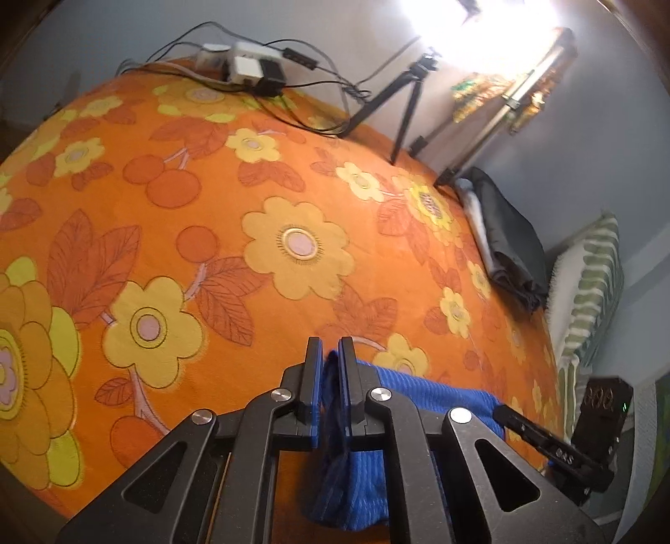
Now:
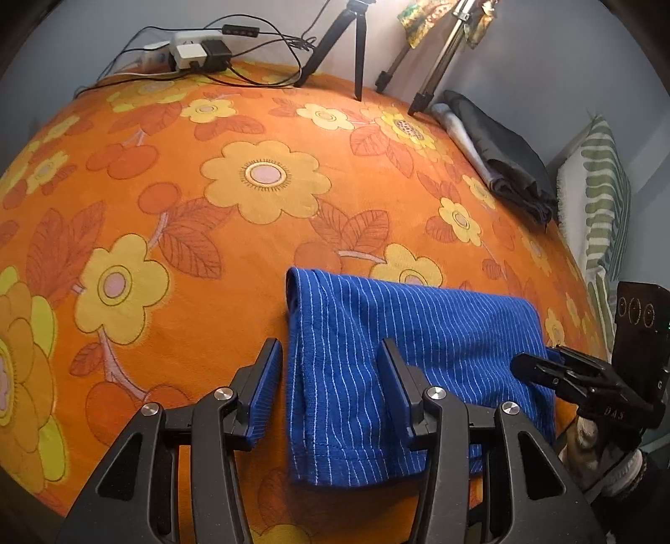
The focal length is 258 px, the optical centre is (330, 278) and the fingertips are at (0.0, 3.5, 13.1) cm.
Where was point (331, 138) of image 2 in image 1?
[361, 210]
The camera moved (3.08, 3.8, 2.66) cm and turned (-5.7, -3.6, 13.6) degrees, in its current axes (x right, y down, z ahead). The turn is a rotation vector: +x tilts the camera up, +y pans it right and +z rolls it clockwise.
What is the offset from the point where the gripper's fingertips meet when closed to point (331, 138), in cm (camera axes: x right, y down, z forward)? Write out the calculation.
In image 1: (361, 210)
Lens distortion: too large to triangulate
Estimated depth ≈ 25.2 cm
Right of the camera ≈ 0.0 cm
Down from the camera ≈ -15.3 cm
From the fingertips = (right, down, depth) − fingertips = (0.0, -15.3, 25.2) − (0.0, 3.5, 13.1) = (0.0, -18.8, 12.1) cm
Between the fingers? no
